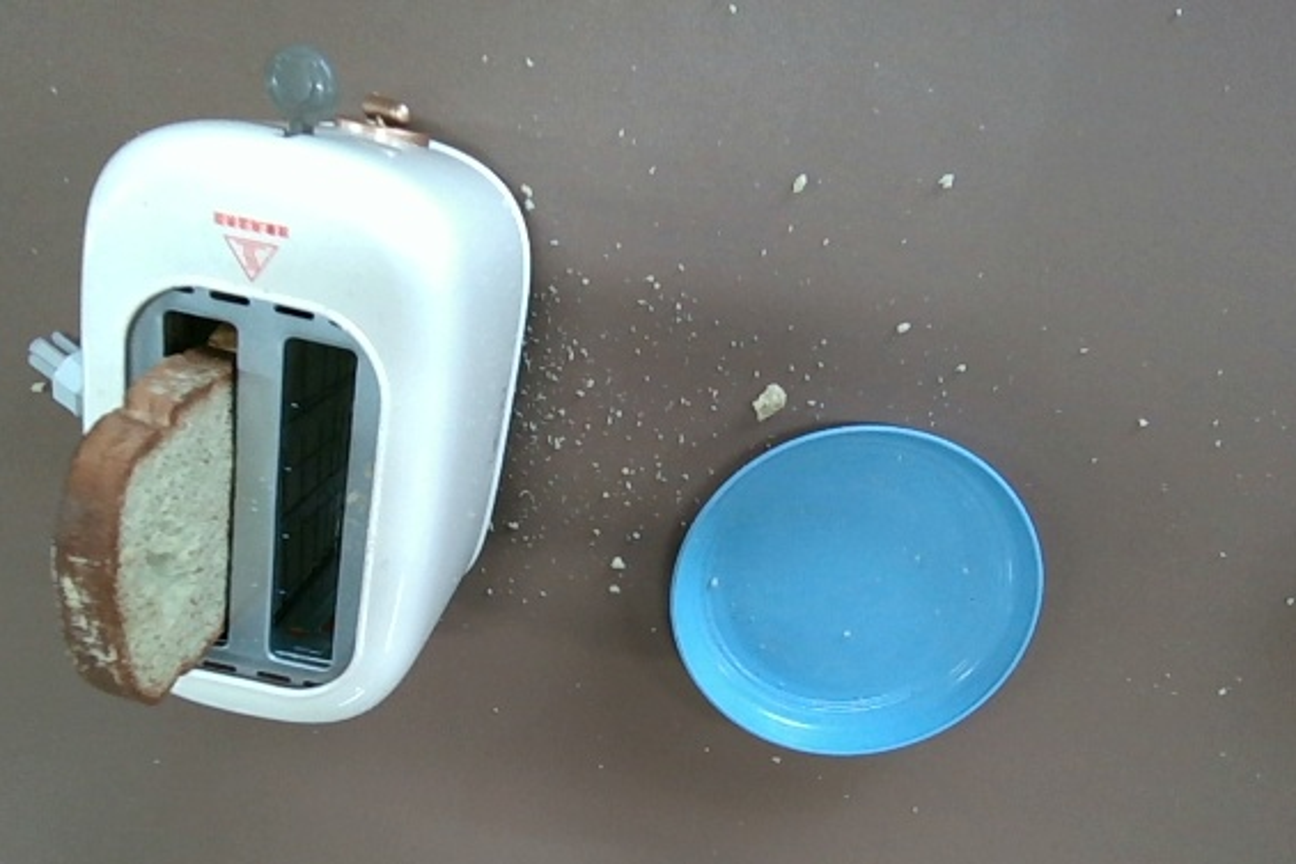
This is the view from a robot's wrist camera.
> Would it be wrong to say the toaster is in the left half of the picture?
no
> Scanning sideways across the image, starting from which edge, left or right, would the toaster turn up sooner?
left
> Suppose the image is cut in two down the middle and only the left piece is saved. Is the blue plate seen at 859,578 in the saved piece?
no
